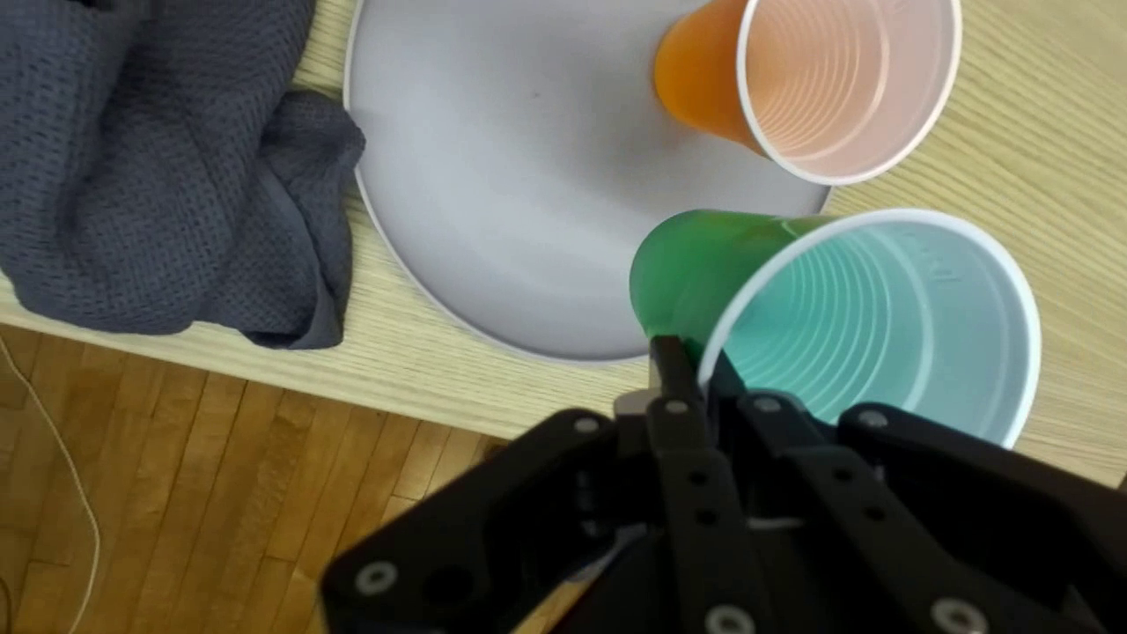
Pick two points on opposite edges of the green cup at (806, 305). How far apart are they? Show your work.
True size ≈ 12.7 cm
Edges: (630, 281), (1040, 339)
Apparent size = sqrt((1040 - 630)^2 + (339 - 281)^2) = 414 px
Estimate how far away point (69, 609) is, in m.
1.381
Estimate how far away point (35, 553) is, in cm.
133.1
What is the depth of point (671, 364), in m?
0.149
